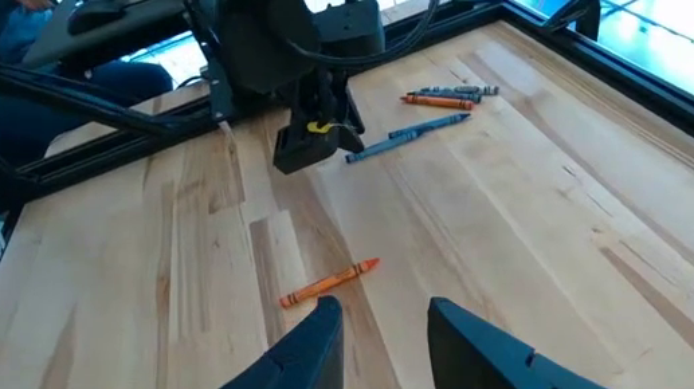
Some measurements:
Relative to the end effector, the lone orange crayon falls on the left.
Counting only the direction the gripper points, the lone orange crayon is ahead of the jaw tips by 24.1 cm.
